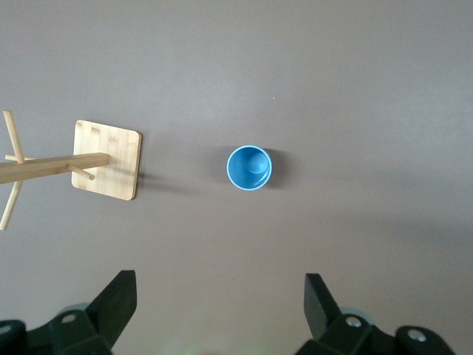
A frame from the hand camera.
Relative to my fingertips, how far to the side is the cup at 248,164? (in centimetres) Right 3.0 centimetres
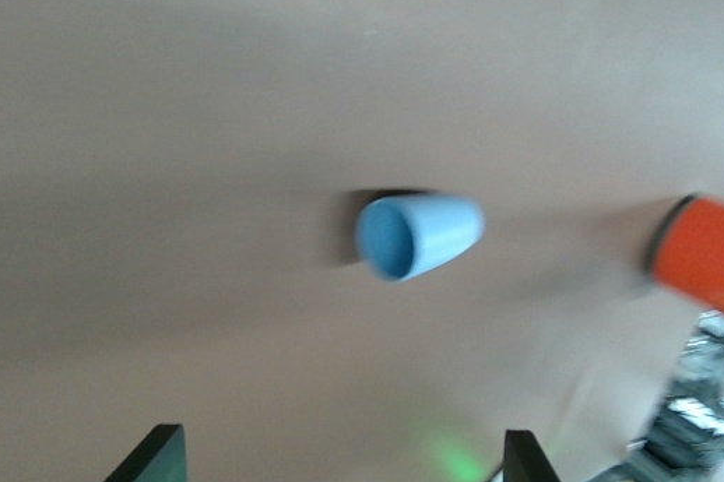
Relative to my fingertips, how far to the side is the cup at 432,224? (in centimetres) Right 5.8 centimetres
